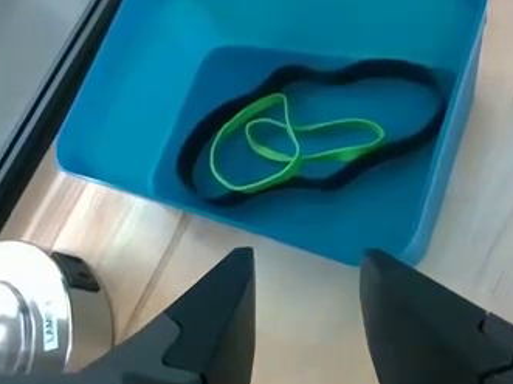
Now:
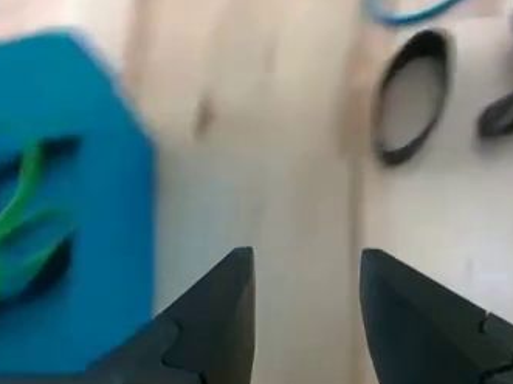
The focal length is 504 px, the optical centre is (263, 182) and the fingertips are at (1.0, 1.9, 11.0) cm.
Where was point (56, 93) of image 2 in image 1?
[415, 20]
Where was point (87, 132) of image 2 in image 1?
[425, 64]
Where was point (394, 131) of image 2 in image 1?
out of view
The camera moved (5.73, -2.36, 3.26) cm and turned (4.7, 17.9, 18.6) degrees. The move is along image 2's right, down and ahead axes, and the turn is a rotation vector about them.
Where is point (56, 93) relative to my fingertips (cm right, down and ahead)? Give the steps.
Same point in image 1: (415, 20)
Lens distortion: small
Corrected for the turn = (415, 20) rotated by (-4.7, -17.9, -18.6) degrees = (205, 55)
Parallax in x = 205 − 56 = 149 px
Pixels from centre = 205 − 263 = -58 px
Depth = (focal length × move right − pixels from centre × move ahead) / parallax = (504 × 5.73 − (-58) × 3.26) / 149 = (2887.92 − (-189.08)) / 149 = 3077 / 149 = 20.7 cm
Right of the camera = (x − centre x) × depth / focal length = (56 − 263) × 20.7 / 504 = -8.5 cm
Down from the camera = (y − centre y) × depth / focal length = (93 − 182) × 20.7 / 504 = -3.7 cm
From the fingertips = (right, down, depth) − fingertips = (-8.5, -3.7, 20.7) − (1.0, 1.9, 11.0) = (-9.5, -5.6, 9.7) cm
Between the fingers? no
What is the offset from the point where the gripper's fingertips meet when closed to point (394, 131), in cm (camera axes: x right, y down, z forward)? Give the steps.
Same point in image 1: out of view, so can't triangulate
Estimated depth ≈ 20.7 cm
Right of the camera = (x − centre x) × depth / focal length = (394 − 263) × 20.7 / 504 = 5.4 cm
Down from the camera = (y − centre y) × depth / focal length = (131 − 182) × 20.7 / 504 = -2.1 cm
From the fingertips = (right, down, depth) − fingertips = (5.4, -2.1, 20.7) − (1.0, 1.9, 11.0) = (4.4, -4.0, 9.7) cm
Between the fingers? no
